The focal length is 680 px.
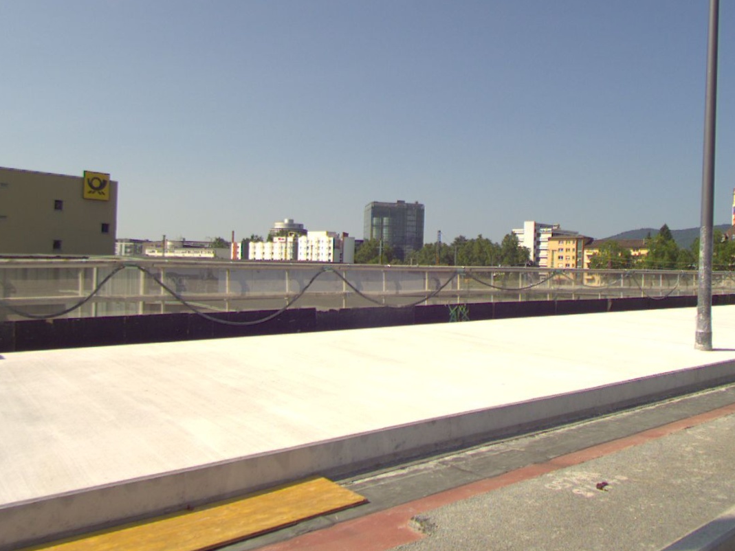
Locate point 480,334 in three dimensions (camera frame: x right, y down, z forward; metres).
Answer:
(1.91, 0.97, 11.51)

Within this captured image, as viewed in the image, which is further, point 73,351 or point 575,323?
point 575,323

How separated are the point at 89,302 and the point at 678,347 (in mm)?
8971

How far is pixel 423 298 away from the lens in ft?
46.3

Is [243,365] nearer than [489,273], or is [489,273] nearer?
[243,365]

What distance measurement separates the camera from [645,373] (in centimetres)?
823

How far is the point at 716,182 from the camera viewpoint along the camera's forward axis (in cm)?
1076

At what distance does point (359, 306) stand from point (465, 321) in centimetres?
225

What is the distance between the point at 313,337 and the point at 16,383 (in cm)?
461

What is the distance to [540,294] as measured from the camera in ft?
55.1

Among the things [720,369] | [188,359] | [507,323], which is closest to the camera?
[188,359]

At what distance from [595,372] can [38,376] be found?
625 cm

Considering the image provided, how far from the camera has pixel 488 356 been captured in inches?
363

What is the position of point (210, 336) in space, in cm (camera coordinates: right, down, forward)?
(-252, 95, 1103)

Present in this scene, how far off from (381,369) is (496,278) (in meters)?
8.65

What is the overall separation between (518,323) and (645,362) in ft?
15.3

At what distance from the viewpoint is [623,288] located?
19.4 meters

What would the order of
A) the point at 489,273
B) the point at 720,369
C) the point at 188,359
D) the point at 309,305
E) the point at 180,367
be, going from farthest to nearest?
the point at 489,273
the point at 309,305
the point at 720,369
the point at 188,359
the point at 180,367

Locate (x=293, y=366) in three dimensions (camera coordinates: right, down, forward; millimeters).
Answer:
(-870, 1030, 8045)

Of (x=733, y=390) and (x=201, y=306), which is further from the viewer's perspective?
(x=201, y=306)

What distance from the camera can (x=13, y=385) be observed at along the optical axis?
6.61 meters

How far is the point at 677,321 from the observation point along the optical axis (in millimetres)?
14972

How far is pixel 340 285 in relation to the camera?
12.7 m
